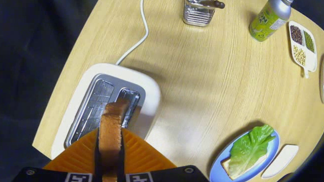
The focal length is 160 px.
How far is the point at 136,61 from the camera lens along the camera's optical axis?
399 mm

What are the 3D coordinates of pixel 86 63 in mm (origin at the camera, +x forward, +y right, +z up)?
(407, -207, 85)

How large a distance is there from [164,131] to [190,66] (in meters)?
0.18

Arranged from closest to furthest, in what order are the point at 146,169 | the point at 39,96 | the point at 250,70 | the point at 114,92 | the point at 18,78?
the point at 146,169 < the point at 114,92 < the point at 250,70 < the point at 18,78 < the point at 39,96

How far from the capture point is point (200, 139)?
368mm

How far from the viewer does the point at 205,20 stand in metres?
0.36

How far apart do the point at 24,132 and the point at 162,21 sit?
759mm

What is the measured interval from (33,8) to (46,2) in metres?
0.09

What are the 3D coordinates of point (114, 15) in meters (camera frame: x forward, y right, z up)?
(0.422, -0.131, 0.257)

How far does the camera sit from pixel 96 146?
0.367 ft

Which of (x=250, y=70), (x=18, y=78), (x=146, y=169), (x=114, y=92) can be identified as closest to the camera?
(x=146, y=169)

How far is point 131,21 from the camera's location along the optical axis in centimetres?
41.5

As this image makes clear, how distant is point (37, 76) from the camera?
0.54 metres

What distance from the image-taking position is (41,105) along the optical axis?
23.65 inches

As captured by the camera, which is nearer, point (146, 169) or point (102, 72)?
point (146, 169)

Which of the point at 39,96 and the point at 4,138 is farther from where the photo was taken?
the point at 39,96

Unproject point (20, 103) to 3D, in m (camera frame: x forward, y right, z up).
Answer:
(0.477, -0.555, -0.086)

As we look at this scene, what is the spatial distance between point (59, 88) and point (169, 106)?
31.2 cm

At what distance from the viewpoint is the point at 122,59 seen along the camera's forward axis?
400 mm

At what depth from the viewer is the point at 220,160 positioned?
349 millimetres

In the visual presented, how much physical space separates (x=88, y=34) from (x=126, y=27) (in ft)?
0.41

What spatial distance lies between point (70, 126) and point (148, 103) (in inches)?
5.07
